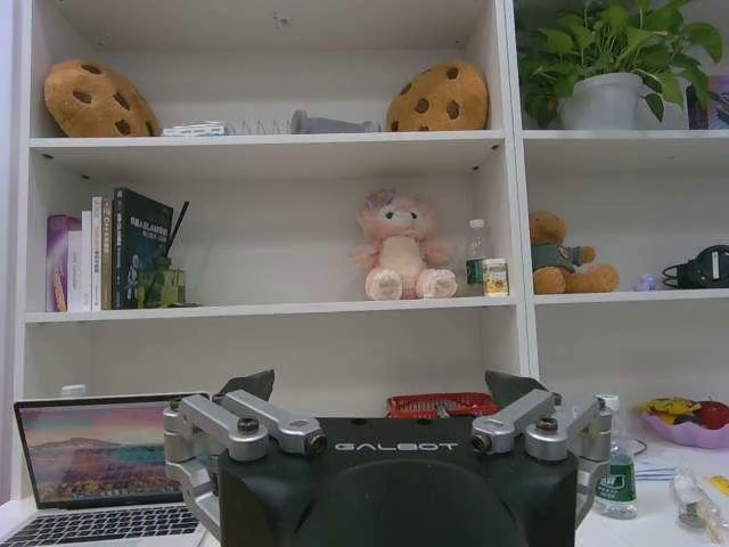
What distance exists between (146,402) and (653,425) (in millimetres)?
1101

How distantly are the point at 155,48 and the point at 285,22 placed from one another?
0.360 metres

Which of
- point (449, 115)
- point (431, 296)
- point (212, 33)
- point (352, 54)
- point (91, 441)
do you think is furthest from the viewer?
point (352, 54)

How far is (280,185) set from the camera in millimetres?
1135

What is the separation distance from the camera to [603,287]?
37.46 inches

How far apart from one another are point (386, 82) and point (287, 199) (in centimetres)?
41.0

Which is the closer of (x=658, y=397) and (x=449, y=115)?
(x=449, y=115)

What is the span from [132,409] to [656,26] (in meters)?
1.270

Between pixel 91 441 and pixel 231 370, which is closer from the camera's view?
pixel 91 441

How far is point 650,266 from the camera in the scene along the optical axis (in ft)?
3.854

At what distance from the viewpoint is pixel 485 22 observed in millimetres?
1019

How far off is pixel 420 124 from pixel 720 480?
2.978ft

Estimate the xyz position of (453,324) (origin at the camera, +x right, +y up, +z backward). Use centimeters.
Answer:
(24.3, -11.8, -113.2)

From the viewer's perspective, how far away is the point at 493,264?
938 millimetres

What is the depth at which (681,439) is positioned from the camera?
3.203ft

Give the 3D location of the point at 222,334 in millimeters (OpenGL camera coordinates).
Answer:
(-336, -141, -1101)

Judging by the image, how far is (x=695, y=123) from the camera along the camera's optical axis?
1.081 metres

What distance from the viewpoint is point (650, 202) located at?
1.187 m

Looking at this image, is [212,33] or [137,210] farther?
[212,33]

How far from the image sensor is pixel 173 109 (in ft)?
3.740

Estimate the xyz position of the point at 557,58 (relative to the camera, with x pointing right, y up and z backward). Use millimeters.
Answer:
(468, 516, -1034)

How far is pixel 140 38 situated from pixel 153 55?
2.25 inches

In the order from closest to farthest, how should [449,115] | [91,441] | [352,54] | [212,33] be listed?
[91,441], [449,115], [212,33], [352,54]
